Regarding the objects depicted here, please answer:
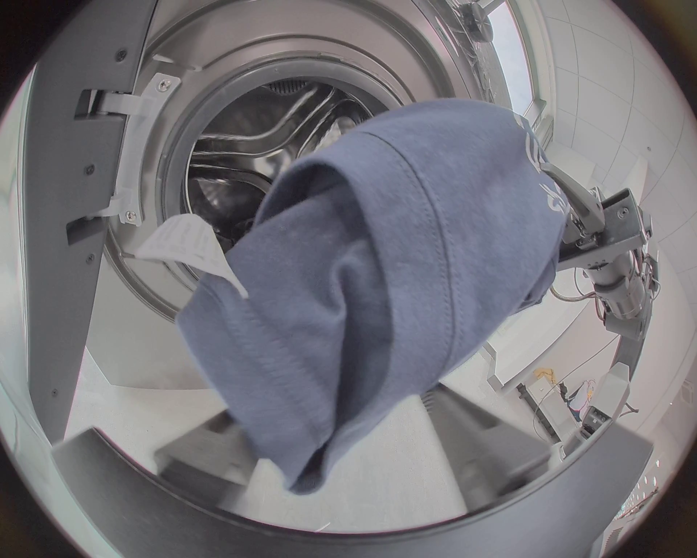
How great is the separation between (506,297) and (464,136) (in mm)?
68

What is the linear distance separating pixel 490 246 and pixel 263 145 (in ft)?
1.454

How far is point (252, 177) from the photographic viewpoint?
1.203 ft

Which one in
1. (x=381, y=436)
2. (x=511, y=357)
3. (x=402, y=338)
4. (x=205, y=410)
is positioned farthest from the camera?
(x=511, y=357)

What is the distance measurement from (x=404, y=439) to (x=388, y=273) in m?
0.753

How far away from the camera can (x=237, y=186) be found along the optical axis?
370 millimetres

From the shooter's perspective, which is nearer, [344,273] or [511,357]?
[344,273]

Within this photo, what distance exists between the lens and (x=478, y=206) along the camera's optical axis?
0.060 m

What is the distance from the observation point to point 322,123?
359 millimetres

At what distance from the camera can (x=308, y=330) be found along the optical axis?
6.1 cm

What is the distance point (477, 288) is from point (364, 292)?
0.041 m

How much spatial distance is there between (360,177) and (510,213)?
0.065 meters

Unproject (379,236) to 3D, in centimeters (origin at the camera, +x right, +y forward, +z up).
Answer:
(1.0, 5.9, 1.3)

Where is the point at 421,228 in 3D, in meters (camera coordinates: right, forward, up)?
(0.024, 0.058, 0.016)

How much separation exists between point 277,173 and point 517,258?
45.9cm

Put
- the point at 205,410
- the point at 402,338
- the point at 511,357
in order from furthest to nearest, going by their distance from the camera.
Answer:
the point at 511,357 > the point at 205,410 > the point at 402,338

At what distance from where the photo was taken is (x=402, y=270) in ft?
0.194

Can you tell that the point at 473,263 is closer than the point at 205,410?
Yes

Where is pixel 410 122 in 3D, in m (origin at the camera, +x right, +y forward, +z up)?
(0.024, 0.060, 0.062)

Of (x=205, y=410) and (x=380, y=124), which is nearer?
(x=380, y=124)

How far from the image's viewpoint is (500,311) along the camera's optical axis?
6.0cm

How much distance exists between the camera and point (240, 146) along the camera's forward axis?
12.25 inches

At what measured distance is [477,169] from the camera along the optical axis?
0.060 m
